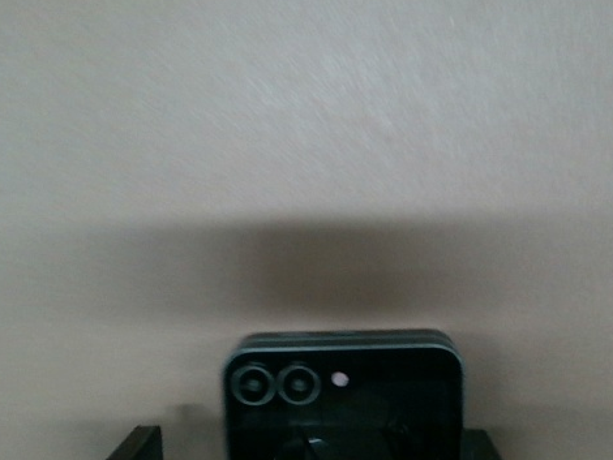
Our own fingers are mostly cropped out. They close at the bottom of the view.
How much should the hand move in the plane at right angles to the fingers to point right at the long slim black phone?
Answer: Right by 1.1 cm / up by 1.9 cm
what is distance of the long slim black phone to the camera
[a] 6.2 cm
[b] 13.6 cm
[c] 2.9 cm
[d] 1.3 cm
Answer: [b]
